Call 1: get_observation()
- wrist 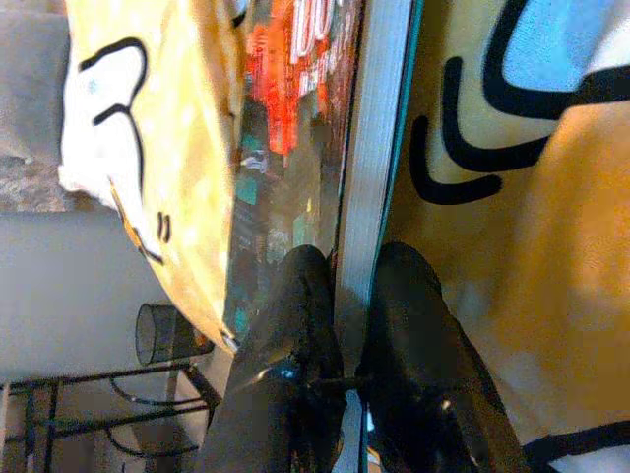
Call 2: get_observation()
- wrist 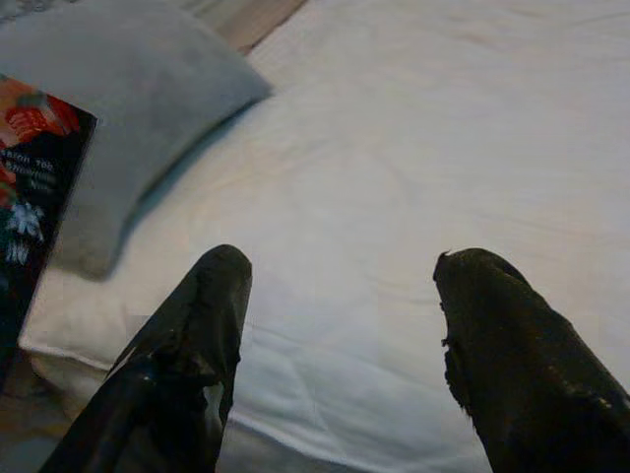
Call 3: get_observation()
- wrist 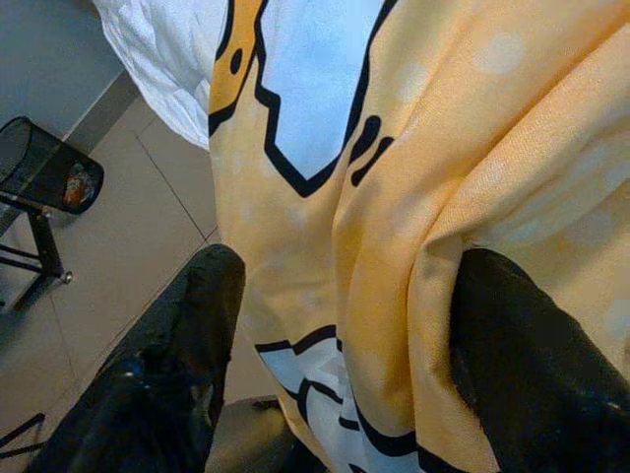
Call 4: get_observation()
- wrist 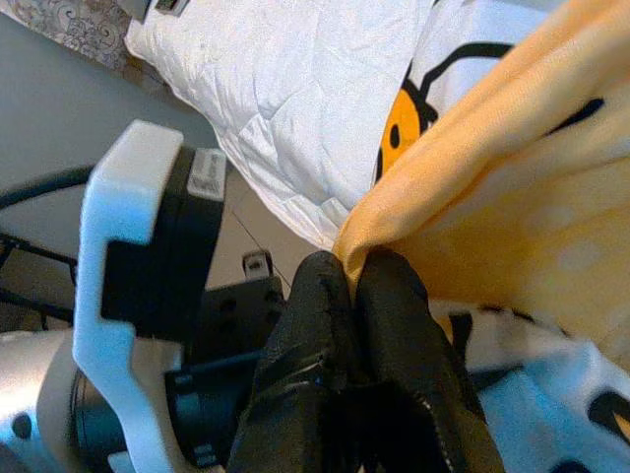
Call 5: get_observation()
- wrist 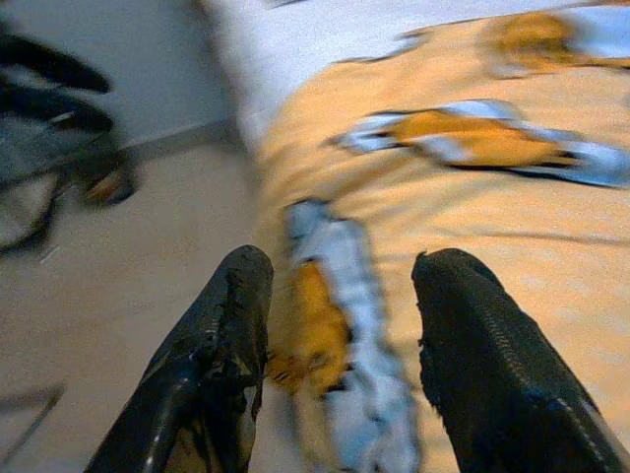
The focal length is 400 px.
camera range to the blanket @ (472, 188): 33 cm
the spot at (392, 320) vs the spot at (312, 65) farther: The spot at (312, 65)
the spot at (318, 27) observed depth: 69 cm
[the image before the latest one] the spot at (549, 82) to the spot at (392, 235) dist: 4 cm
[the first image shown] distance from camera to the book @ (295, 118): 14 cm
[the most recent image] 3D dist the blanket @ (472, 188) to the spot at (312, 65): 36 cm
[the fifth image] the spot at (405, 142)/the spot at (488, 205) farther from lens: The spot at (405, 142)
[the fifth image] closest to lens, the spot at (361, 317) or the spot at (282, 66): The spot at (361, 317)
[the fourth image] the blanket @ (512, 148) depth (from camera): 8 cm
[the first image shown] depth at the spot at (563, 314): 9 cm
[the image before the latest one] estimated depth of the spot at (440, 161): 8 cm
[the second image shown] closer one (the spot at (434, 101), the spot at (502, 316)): The spot at (502, 316)
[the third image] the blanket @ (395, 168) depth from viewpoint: 9 cm
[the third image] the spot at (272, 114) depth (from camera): 16 cm
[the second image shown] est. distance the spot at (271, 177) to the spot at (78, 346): 27 cm
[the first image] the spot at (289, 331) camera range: 7 cm
